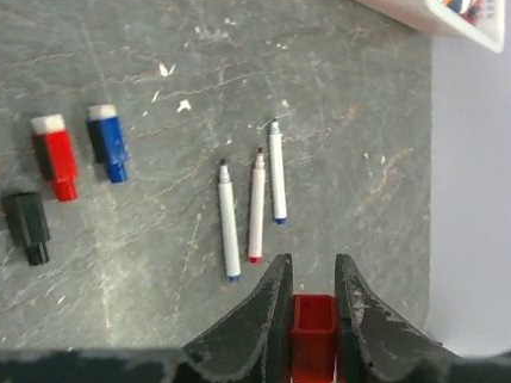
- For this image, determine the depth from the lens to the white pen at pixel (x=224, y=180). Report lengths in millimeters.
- Estimated at 321 mm.
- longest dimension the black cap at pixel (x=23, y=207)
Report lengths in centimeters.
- I'd put the black cap at pixel (x=23, y=207) at 3.4 cm.
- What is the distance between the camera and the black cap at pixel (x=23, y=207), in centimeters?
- Looks like 20.2 cm.
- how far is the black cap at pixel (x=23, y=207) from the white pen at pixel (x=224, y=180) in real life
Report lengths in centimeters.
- ~13.6 cm
